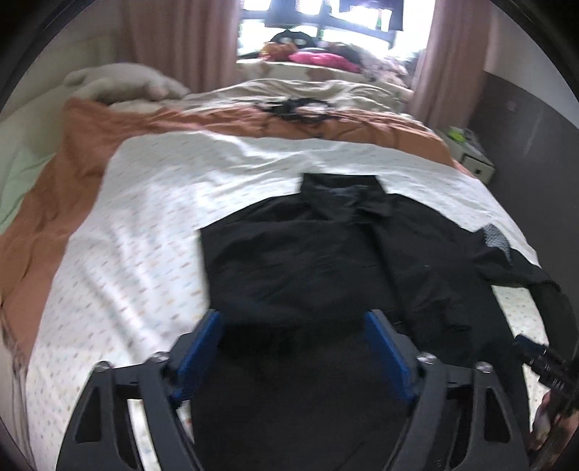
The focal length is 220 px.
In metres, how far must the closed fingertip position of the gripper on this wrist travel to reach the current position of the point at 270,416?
0.143

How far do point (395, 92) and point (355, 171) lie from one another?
125.2 centimetres

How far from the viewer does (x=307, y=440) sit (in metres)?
0.163

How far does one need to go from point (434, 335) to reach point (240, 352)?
25.9 cm

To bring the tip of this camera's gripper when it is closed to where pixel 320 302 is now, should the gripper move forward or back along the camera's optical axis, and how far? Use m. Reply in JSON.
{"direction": "forward", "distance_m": 0.132}

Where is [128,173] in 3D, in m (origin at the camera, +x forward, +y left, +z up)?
(0.426, 0.407, 0.196)

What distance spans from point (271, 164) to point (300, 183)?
0.392ft

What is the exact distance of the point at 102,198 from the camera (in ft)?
1.277

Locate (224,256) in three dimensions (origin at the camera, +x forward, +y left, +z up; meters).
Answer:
(0.298, 0.091, -0.007)

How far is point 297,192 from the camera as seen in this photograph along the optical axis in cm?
44.8

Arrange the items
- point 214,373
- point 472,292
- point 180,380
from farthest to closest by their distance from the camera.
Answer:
1. point 472,292
2. point 214,373
3. point 180,380

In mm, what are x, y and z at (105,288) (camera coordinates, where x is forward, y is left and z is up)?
(262, 296, -59)

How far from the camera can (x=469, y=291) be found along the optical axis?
0.295 meters

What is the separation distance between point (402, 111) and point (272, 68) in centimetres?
94.9

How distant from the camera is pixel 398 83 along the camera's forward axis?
45.91 inches

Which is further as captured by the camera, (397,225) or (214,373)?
(397,225)

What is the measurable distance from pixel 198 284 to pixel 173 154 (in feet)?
1.210

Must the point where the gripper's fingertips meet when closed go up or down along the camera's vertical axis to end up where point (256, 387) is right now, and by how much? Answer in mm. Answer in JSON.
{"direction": "down", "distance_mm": 109}

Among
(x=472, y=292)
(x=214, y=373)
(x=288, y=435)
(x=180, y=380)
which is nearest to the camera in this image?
(x=180, y=380)

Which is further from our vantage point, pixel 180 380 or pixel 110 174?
pixel 110 174

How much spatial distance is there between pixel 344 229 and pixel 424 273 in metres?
0.149

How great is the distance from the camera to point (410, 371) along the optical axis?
6.5cm

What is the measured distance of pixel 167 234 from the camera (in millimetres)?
354

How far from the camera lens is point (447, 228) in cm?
40.6

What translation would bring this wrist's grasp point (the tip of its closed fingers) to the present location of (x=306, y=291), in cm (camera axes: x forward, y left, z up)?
(14.1, -2.1, -1.4)

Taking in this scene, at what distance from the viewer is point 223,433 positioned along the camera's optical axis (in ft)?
0.523
